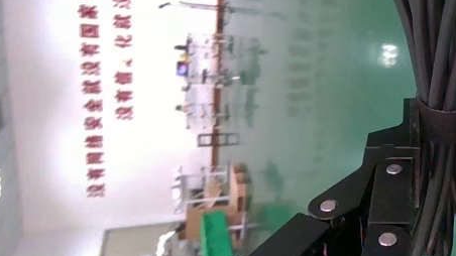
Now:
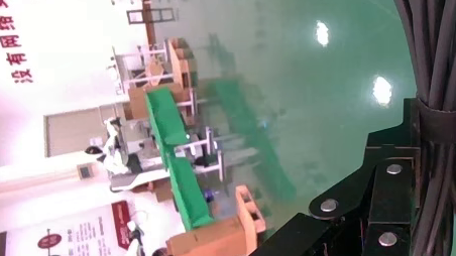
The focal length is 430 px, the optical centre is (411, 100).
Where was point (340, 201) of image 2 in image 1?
on the gripper
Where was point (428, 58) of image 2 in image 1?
on the gripper
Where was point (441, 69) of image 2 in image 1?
on the gripper
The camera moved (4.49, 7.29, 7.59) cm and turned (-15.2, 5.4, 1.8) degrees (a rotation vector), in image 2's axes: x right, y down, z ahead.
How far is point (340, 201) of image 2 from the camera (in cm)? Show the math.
Same point in image 1: it moves with the camera, so can't triangulate
Depth by eye ~ 10.9 cm
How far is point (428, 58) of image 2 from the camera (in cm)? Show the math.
Same point in image 1: it moves with the camera, so can't triangulate
Depth by eye ~ 14.0 cm
